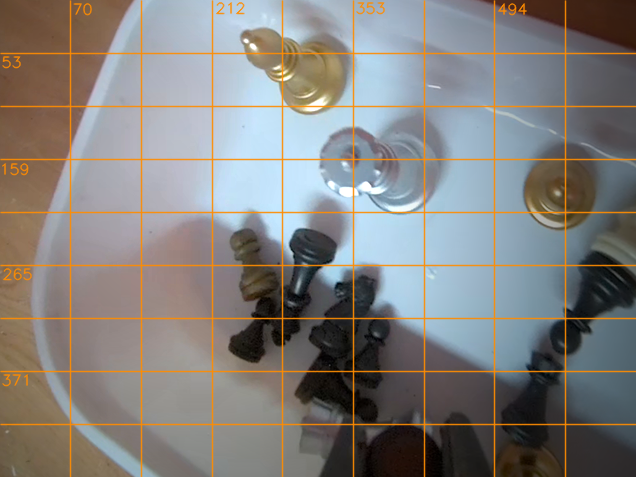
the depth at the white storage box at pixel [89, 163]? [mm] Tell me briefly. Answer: 193 millimetres from the camera.
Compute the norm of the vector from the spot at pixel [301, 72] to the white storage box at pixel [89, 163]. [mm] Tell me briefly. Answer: Roughly 82 millimetres in a straight line.
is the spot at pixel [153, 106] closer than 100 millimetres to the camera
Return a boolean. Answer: false
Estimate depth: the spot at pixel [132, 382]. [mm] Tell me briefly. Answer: Looks like 204 millimetres.
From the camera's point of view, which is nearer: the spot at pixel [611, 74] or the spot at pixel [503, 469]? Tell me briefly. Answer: The closer one is the spot at pixel [611, 74].
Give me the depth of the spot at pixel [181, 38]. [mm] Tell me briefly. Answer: It's 191 millimetres away.
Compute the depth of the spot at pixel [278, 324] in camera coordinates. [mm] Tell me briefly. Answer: I'd estimate 218 millimetres.
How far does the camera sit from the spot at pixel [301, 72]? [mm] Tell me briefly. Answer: Approximately 193 millimetres.
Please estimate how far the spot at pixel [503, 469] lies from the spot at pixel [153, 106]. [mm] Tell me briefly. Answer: roughly 183 millimetres
